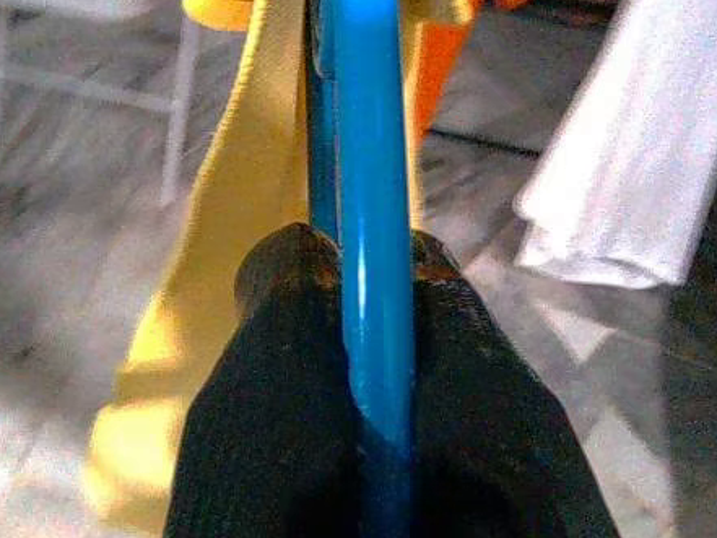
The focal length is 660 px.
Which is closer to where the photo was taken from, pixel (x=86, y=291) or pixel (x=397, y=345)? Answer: pixel (x=397, y=345)
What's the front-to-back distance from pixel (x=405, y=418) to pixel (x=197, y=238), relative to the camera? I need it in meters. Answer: 0.057
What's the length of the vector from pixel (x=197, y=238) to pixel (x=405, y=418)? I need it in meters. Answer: 0.069
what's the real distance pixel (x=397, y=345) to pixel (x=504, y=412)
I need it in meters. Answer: 0.012
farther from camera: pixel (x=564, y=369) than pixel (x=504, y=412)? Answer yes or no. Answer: Yes
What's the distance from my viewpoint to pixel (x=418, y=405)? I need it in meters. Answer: 0.064
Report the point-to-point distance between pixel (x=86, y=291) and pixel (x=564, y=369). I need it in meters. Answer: 0.741
